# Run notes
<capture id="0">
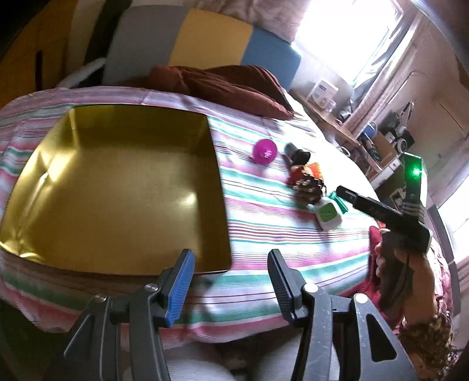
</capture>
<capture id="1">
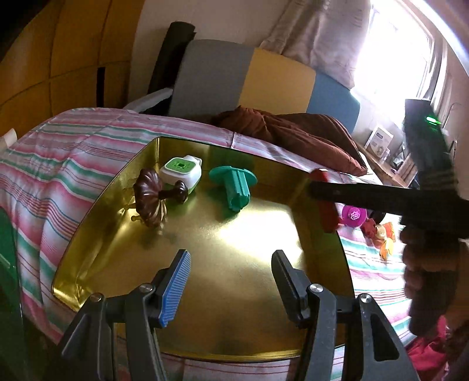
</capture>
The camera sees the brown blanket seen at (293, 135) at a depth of 47.2 centimetres.
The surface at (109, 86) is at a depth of 77.4 centimetres.
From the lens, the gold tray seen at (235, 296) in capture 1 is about 17.2 centimetres away.
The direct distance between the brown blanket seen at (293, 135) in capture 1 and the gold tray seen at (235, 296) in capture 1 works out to 45.6 centimetres.
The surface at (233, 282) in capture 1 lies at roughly 18.4 centimetres from the camera.
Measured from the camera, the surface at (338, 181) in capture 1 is 45.3 centimetres away.
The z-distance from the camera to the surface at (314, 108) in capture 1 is 83.7 centimetres.
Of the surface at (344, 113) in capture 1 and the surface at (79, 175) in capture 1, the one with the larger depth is the surface at (344, 113) in capture 1.
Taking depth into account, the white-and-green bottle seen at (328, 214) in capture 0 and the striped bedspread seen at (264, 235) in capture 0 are 15.2 centimetres apart.
